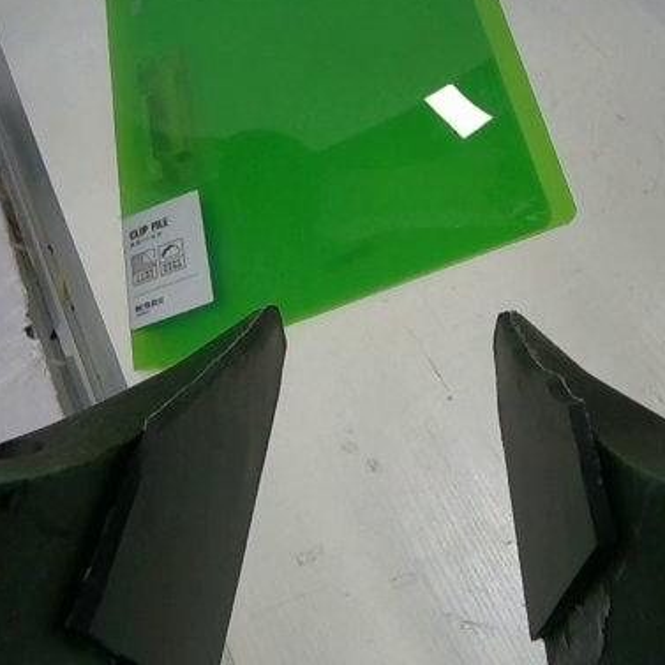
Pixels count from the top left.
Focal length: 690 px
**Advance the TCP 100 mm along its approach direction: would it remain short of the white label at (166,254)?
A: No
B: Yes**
B

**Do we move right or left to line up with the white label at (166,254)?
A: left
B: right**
A

